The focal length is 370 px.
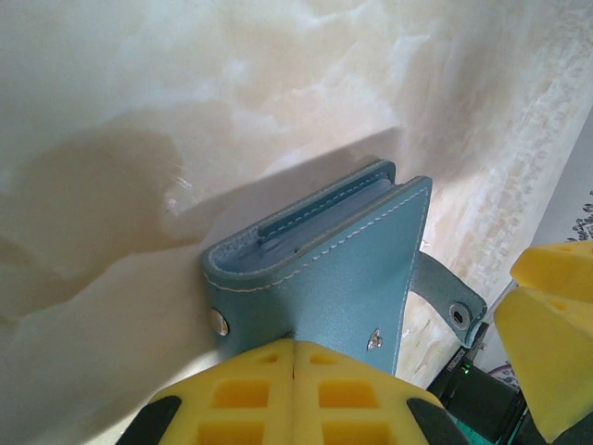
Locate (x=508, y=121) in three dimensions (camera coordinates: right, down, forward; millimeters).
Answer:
(127, -61, 211)

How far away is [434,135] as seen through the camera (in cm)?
14.4

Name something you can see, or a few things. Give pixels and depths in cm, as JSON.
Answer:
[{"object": "holder", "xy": [334, 269], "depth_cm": 9.0}]

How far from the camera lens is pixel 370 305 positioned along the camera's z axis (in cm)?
11.5

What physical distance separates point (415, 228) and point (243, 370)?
0.236 ft

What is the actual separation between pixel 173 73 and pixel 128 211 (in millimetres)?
25

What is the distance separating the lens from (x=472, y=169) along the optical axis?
0.643 feet

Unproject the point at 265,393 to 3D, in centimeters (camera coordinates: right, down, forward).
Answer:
(-0.5, 3.3, 7.1)

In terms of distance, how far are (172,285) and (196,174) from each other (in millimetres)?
24

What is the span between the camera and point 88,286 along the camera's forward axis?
6.4cm

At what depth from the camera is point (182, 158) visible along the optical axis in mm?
67

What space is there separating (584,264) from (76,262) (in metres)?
0.165

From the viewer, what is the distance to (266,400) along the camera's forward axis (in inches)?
2.81

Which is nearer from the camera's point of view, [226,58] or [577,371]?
[226,58]

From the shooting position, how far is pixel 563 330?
100 millimetres

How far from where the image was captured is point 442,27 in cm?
11.6

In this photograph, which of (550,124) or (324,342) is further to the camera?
(550,124)

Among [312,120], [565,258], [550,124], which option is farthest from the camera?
[550,124]
